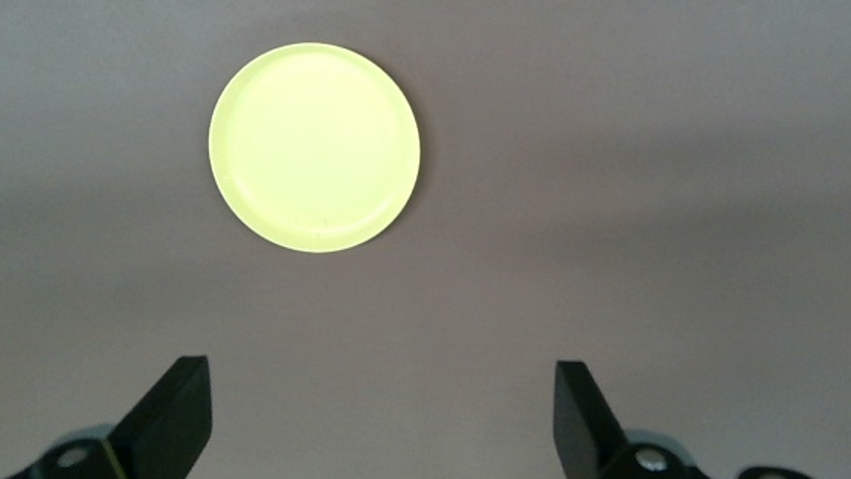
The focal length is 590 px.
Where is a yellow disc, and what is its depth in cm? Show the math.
Location: (314, 141)
Endpoints: (209, 147), (418, 147)
Size in the image = 418 - 209 = 209 px
Actual size ≈ 18.9 cm
Distance from the camera = focal length × actual size / size in the image = 590 × 18.9 / 209 = 53.4 cm
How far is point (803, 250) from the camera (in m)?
0.529
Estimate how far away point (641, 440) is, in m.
0.569
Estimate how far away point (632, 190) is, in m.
0.529
